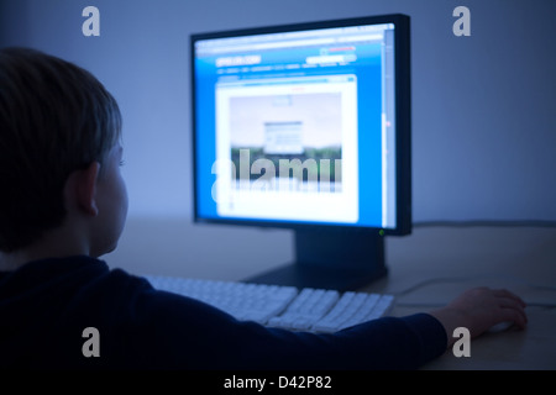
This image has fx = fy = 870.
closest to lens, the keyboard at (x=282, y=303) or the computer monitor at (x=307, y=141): keyboard
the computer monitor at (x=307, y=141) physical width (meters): 0.41
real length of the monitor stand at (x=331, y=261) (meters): 0.27
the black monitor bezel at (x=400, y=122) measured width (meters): 0.39
